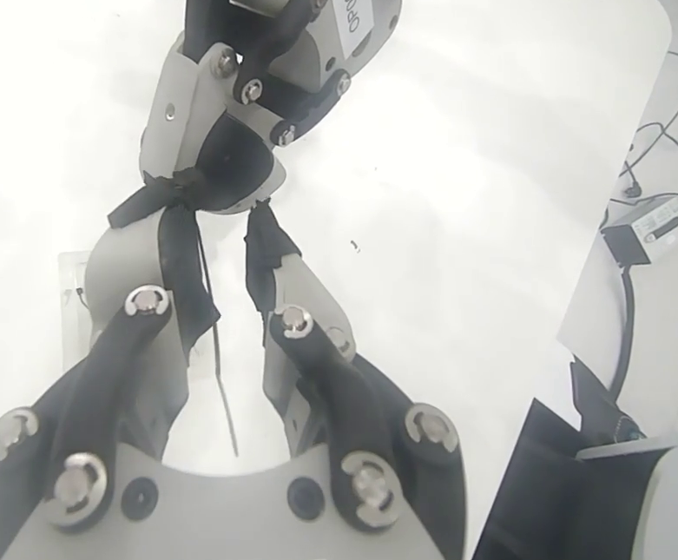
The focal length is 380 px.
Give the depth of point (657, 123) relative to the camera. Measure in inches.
67.0 inches

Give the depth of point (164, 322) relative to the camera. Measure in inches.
3.3 inches

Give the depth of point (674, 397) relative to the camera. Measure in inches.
62.2 inches

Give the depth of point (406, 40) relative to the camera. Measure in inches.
15.8 inches

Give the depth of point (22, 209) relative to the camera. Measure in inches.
9.2 inches

